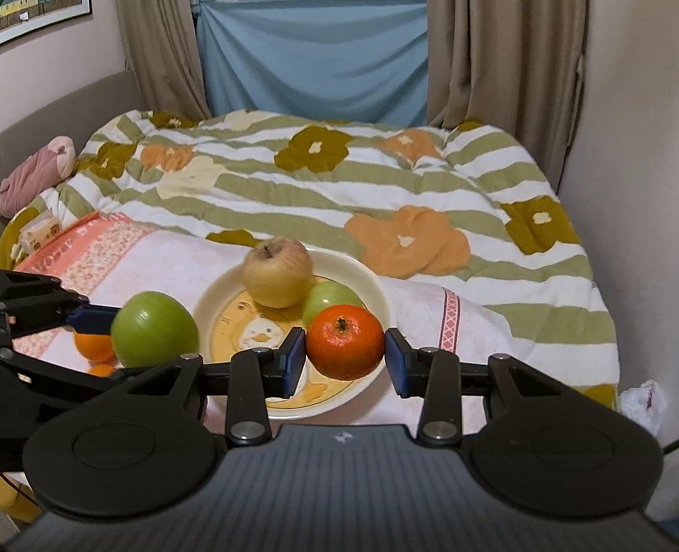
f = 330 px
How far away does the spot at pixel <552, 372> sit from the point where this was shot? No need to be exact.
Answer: That's 44 centimeters.
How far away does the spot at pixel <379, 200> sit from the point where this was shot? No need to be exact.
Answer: That's 79 centimeters.
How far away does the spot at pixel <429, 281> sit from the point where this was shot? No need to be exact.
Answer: That's 63 centimeters.
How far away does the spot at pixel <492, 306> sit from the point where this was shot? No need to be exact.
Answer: That's 54 centimeters.
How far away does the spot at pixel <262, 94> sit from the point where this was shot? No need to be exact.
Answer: That's 142 centimeters.
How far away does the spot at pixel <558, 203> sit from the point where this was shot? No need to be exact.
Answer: That's 75 centimeters.
